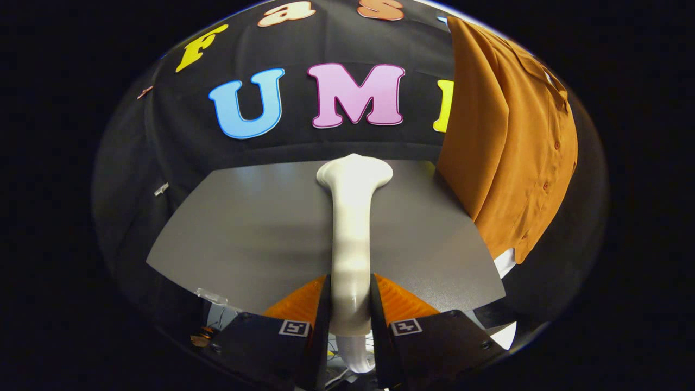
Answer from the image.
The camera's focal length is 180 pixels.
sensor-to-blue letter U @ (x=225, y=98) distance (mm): 433
